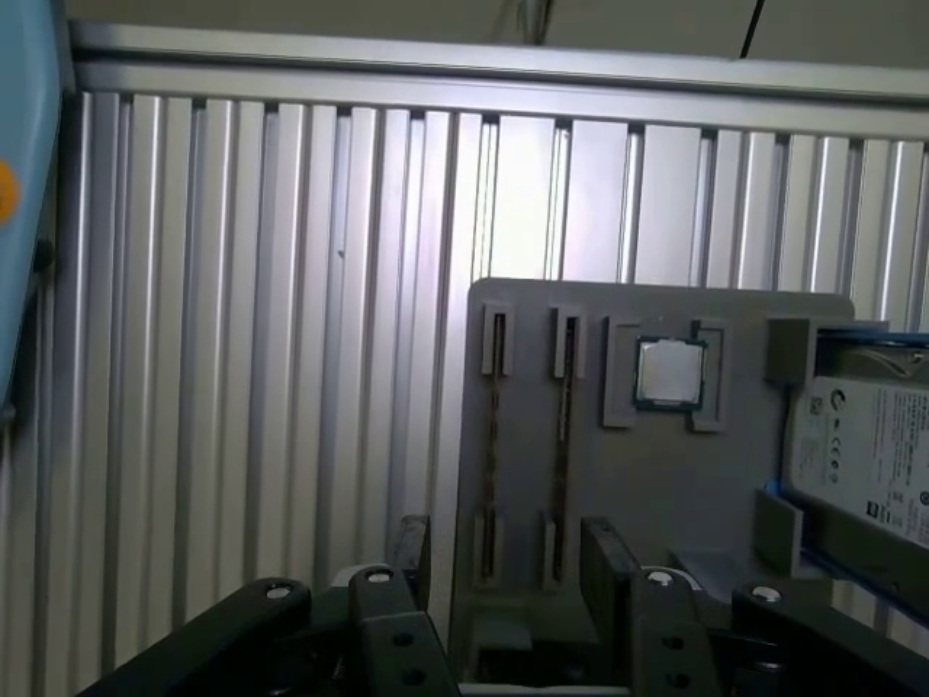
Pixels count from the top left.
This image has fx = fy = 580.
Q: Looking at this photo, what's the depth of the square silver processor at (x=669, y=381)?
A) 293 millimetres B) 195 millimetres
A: A
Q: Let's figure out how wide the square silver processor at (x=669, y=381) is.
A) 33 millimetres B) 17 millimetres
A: A
